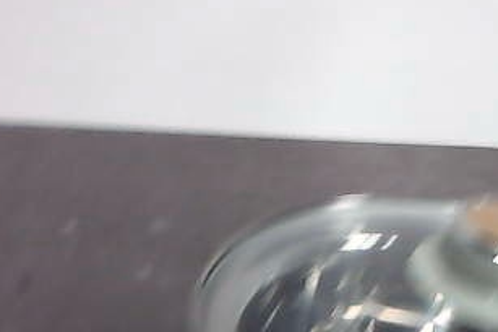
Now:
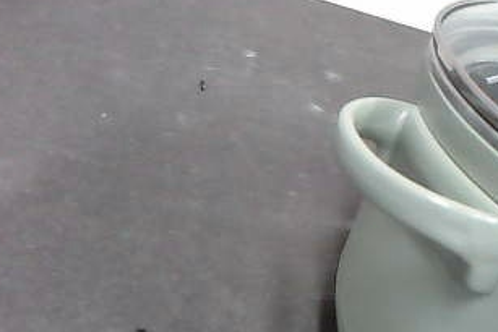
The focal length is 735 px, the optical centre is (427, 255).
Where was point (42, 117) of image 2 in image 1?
out of view
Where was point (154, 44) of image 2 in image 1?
out of view
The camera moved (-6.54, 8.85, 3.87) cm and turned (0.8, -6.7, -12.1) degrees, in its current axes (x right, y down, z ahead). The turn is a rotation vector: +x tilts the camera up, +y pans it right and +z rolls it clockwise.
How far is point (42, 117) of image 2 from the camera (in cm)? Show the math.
Match in image 1: out of view, so can't triangulate
Depth ≈ 38.1 cm
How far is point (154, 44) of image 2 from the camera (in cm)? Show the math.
Match in image 1: out of view, so can't triangulate
Depth ≈ 50.6 cm
